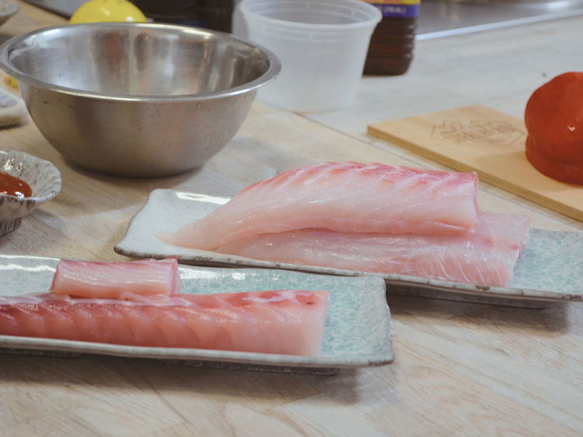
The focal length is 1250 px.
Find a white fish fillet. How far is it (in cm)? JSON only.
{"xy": [340, 204], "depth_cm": 78.7}
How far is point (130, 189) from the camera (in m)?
0.92
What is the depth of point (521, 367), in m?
0.72
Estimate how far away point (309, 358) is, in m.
0.67
